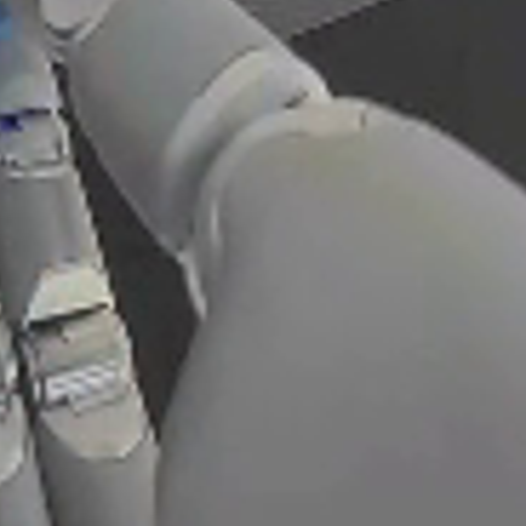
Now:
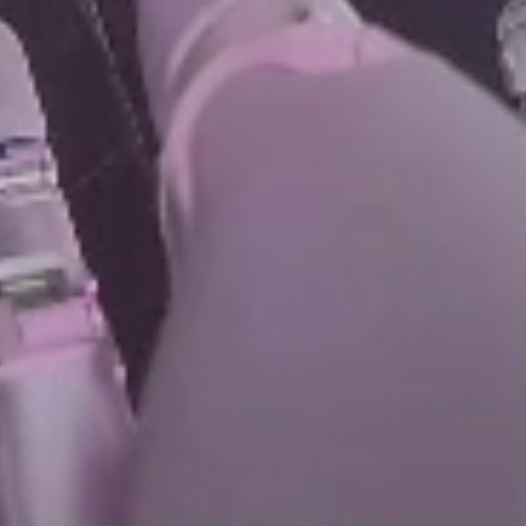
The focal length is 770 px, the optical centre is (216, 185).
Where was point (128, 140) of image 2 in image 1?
out of view
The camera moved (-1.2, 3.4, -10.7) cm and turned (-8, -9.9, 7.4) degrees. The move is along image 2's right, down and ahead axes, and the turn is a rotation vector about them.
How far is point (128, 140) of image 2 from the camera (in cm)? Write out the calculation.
Same point in image 1: out of view, so can't triangulate
Estimated depth ≈ 94.3 cm
